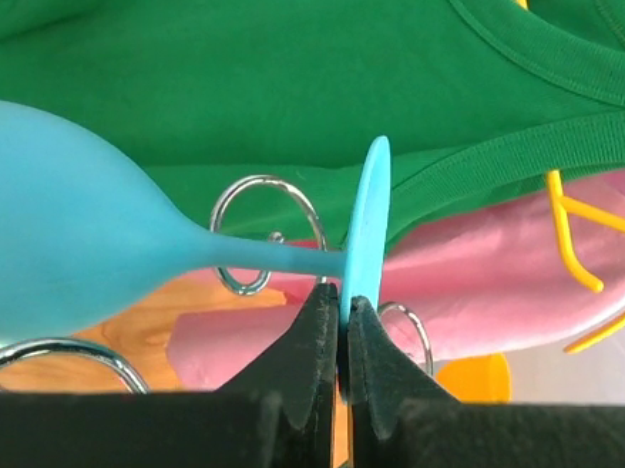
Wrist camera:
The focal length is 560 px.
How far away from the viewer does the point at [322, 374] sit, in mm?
87
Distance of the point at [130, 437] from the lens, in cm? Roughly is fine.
3
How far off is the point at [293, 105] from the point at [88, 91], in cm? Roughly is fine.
17
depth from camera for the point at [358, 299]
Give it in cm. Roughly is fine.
13
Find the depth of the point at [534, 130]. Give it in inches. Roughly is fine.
10
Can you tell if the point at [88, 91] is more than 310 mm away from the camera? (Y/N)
Y
